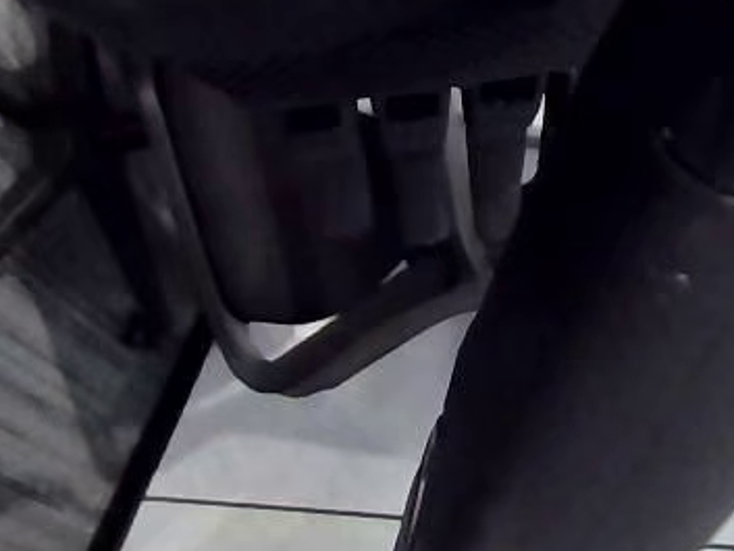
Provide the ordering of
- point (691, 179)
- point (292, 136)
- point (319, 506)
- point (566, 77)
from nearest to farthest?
1. point (691, 179)
2. point (566, 77)
3. point (292, 136)
4. point (319, 506)

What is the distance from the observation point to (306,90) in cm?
8.0

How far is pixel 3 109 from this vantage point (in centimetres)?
79.2

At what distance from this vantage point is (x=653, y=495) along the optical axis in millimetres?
60

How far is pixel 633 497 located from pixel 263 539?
89.8 centimetres

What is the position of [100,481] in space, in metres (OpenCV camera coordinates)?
(-0.385, 0.301, 0.993)

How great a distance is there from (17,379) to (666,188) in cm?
96.6

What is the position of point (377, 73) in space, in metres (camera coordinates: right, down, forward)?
(0.001, -0.024, 0.076)

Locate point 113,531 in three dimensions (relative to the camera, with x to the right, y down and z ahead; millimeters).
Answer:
(-368, 376, 993)

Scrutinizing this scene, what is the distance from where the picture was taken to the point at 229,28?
6.1cm

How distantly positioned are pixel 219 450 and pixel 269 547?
0.189 m

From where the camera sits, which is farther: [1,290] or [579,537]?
[1,290]

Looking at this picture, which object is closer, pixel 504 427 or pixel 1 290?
pixel 504 427

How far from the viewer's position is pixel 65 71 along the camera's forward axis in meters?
0.861

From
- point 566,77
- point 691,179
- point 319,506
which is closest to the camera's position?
point 691,179

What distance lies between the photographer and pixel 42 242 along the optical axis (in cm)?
92.4

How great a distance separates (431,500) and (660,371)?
0.038 metres

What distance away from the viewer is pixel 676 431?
5.6 centimetres

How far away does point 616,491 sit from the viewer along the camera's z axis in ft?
0.202

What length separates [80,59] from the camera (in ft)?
2.808

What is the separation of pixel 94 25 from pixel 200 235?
1.601 ft

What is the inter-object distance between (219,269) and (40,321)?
488 mm

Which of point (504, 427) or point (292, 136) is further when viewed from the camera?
point (292, 136)
